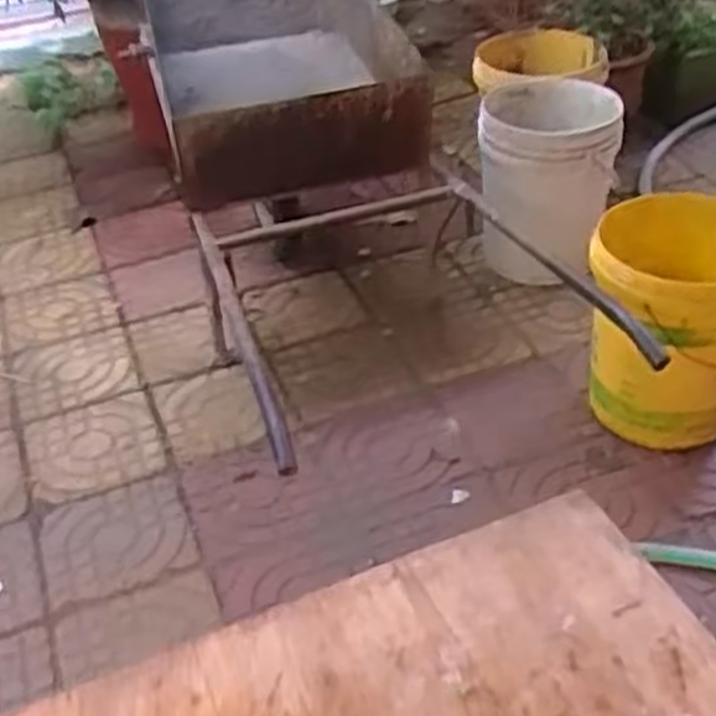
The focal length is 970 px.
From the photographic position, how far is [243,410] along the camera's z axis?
1.864 meters

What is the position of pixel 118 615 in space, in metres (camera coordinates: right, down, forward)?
(-0.387, 0.416, 1.562)

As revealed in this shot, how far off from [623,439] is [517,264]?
68.2 cm

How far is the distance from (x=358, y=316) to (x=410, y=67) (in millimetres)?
589

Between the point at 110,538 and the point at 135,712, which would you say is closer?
the point at 135,712

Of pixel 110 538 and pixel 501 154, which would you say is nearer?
pixel 110 538

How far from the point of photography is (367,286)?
2.329 meters

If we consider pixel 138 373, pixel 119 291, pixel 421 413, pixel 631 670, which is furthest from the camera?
pixel 119 291

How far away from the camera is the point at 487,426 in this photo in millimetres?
1821

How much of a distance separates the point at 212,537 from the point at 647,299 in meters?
0.846

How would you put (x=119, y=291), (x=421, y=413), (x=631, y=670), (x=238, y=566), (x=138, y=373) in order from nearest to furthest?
(x=631, y=670) → (x=238, y=566) → (x=421, y=413) → (x=138, y=373) → (x=119, y=291)

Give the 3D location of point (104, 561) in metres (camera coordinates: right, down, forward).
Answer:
(-0.429, 0.345, 1.638)

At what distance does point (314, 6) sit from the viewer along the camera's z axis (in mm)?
2309

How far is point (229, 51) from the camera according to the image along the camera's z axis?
2.280 metres

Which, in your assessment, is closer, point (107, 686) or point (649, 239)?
point (107, 686)

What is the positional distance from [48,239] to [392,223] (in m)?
1.068

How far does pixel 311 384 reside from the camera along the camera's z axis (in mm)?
1997

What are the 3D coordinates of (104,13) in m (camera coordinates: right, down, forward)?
(-0.716, -0.976, 2.744)

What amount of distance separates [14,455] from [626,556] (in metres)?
1.392

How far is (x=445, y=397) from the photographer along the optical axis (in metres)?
1.905

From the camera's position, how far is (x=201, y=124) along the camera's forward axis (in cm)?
183.3

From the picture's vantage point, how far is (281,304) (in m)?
2.175

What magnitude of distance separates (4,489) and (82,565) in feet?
0.912
